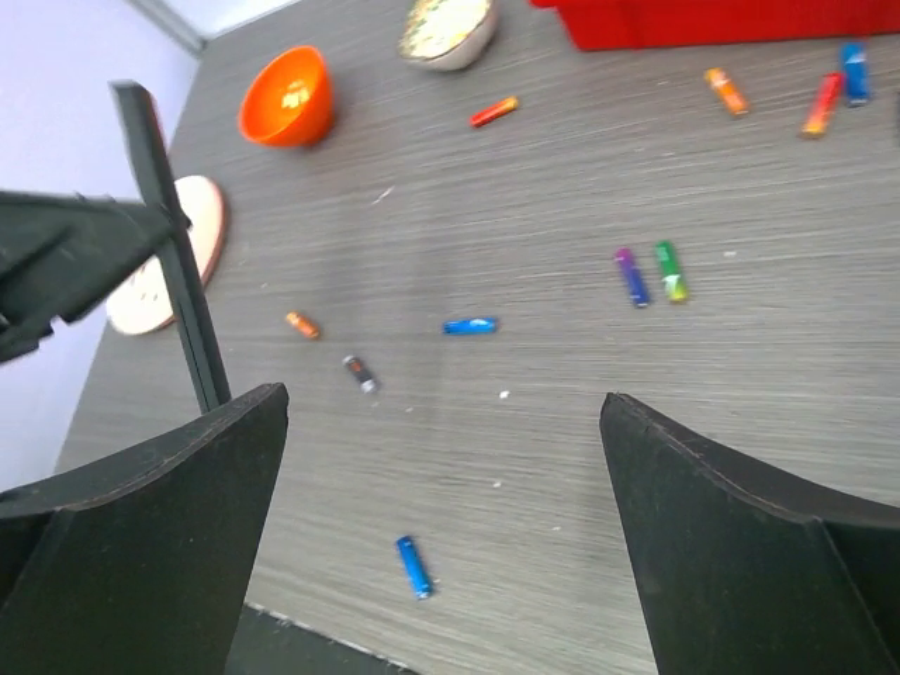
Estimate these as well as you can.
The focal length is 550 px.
What is the Euclidean distance from the gripper fingertips to the blue battery @ x=416, y=573 in inches?

~10.4 inches

State whether the green battery @ x=672, y=280 appears left or right of the gripper.

right

gap between jaw tips and the purple battery @ x=636, y=284 in inches?

~9.7 inches

